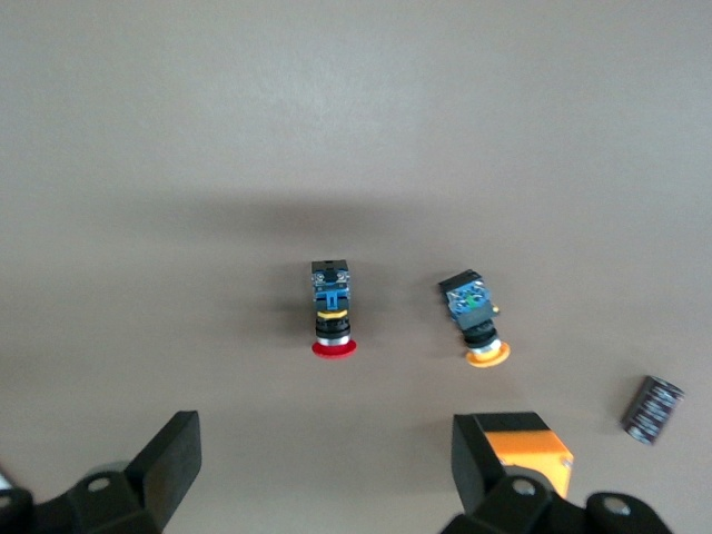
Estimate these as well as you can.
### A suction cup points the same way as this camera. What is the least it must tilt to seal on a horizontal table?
Approximately 16°.

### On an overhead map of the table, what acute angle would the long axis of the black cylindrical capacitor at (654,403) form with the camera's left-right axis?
Approximately 64°.

